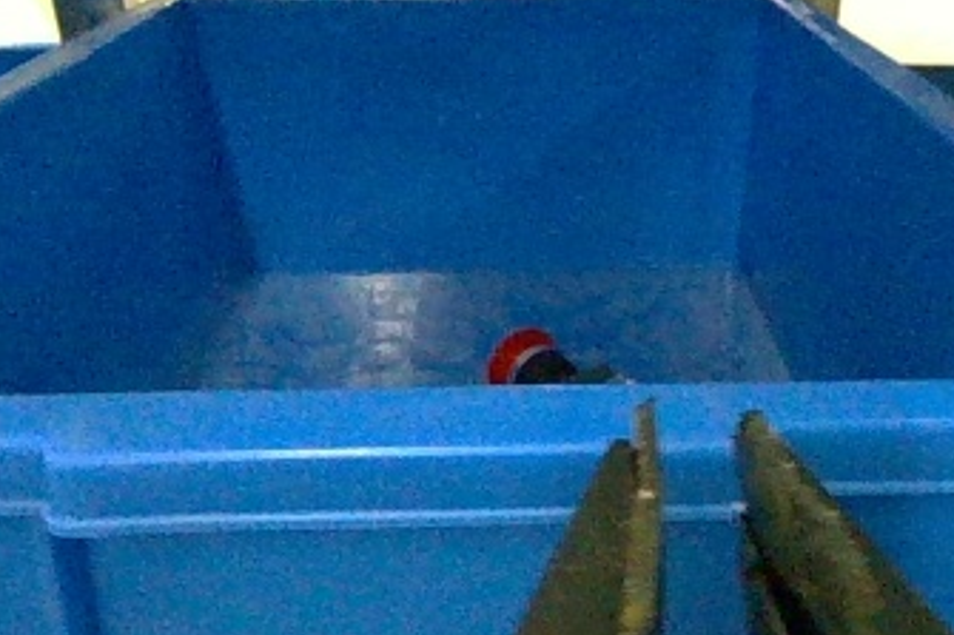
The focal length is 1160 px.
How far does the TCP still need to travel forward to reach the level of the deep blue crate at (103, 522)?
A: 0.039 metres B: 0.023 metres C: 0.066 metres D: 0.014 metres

C

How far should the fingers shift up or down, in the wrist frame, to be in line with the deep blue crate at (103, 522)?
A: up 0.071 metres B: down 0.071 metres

B

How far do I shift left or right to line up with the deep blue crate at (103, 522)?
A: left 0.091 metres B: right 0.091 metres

A

